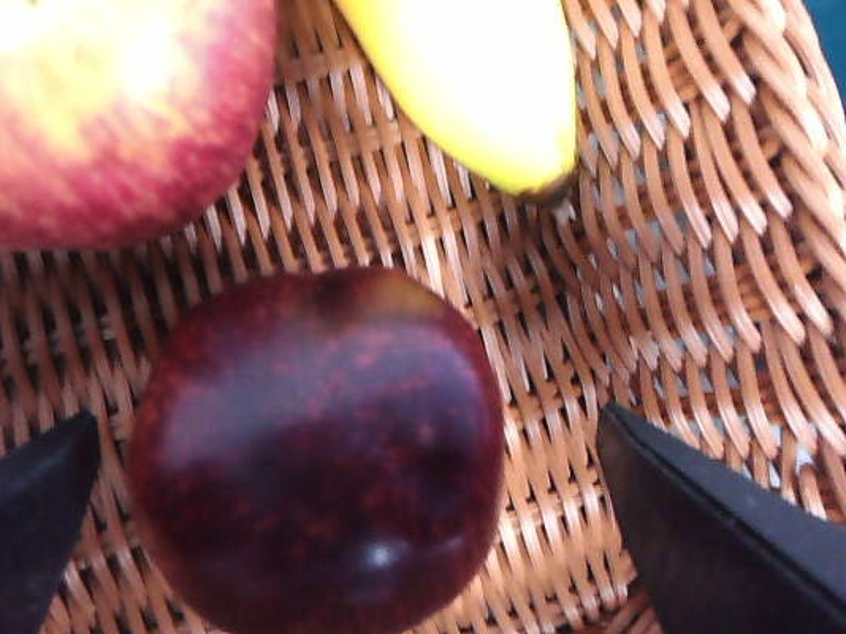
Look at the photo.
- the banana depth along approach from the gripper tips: 3.3cm
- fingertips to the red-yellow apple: 7.6cm
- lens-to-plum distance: 9.9cm
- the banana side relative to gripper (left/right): right
